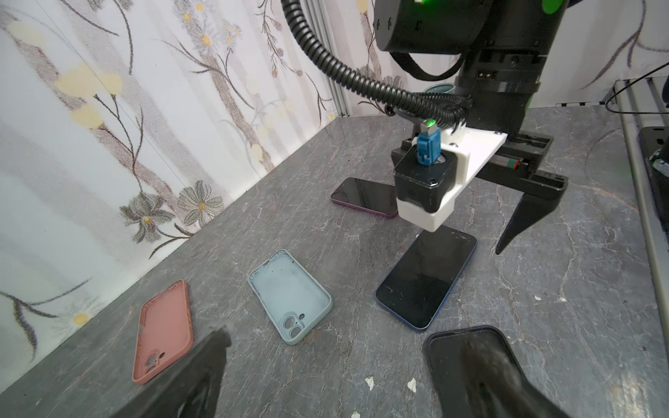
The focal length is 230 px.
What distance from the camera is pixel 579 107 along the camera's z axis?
1.535ft

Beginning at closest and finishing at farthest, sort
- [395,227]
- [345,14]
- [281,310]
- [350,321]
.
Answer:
[350,321] < [281,310] < [395,227] < [345,14]

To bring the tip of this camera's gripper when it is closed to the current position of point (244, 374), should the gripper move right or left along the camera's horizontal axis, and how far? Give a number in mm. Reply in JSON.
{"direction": "left", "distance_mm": 115}

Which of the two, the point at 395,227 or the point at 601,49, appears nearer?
the point at 395,227

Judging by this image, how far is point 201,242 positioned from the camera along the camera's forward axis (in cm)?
50.9

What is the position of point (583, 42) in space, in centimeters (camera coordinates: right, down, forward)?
(50.4, -32.1, 48.7)

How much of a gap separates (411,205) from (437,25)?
10.8 cm

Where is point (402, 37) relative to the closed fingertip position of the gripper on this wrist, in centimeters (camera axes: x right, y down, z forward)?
(3.9, -15.3, 5.6)

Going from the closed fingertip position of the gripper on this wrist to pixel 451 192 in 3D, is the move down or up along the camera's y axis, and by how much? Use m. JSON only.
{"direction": "up", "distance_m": 0.060}

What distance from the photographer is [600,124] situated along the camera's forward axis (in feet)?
1.365

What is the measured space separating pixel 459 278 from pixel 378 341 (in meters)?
0.122

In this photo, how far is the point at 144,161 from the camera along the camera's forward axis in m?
0.494

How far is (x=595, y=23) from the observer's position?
1.524ft

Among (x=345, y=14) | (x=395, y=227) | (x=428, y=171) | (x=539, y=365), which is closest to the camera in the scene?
(x=428, y=171)

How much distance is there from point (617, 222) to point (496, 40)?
0.282 metres

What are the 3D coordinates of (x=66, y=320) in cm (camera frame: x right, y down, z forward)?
(-51.6, 20.0, 43.7)

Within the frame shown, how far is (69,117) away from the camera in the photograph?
0.409 m

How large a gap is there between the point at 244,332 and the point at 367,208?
0.259 meters

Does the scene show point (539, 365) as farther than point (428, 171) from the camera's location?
Yes

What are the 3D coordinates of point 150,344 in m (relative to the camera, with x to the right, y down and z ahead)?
(-0.284, 0.191, 0.344)

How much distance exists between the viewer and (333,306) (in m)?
0.308

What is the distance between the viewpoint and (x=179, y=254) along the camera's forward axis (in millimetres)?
501

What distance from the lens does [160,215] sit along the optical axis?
0.528 metres

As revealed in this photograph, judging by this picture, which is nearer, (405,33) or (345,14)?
(405,33)

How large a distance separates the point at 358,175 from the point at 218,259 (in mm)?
326

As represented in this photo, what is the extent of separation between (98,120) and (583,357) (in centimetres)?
75.8

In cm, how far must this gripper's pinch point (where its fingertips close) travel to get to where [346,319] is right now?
21.2
